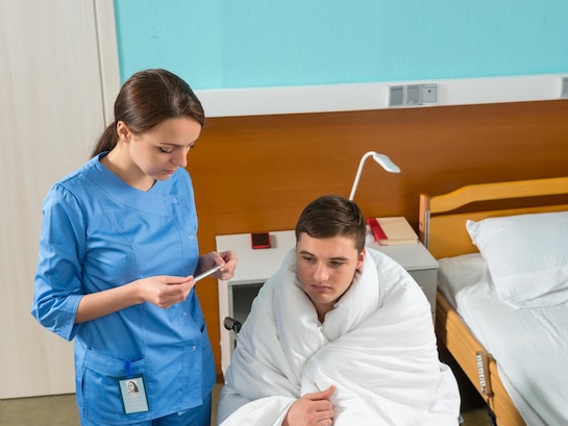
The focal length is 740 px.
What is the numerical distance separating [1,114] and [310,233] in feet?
5.09

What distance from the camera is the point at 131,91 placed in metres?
1.77

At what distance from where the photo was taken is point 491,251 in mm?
3022

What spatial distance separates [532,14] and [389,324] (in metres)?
1.71

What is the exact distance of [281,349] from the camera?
209 cm

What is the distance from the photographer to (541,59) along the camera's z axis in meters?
3.19

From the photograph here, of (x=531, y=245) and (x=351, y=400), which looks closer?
(x=351, y=400)

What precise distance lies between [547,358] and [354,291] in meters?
0.82

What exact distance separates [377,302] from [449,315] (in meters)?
0.91

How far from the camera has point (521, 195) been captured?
10.6 ft

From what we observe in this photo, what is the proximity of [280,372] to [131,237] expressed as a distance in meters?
0.58

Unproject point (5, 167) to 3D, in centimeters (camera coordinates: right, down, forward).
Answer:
(-113, -19, 303)

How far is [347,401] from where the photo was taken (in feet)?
6.45

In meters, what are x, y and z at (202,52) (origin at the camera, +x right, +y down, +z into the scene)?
(-0.33, -0.64, 2.98)

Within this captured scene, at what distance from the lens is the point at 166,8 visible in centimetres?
290

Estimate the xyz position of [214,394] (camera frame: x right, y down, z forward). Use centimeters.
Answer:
(-32, 83, 342)

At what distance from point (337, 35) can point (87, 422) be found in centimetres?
180

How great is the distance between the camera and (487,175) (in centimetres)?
333

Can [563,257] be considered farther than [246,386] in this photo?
Yes

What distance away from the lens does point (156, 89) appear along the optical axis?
175 centimetres

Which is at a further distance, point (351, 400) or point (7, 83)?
point (7, 83)
